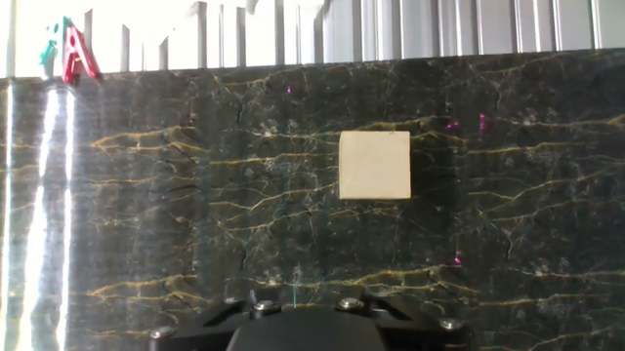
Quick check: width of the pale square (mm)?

61mm

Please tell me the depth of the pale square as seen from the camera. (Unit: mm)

382mm

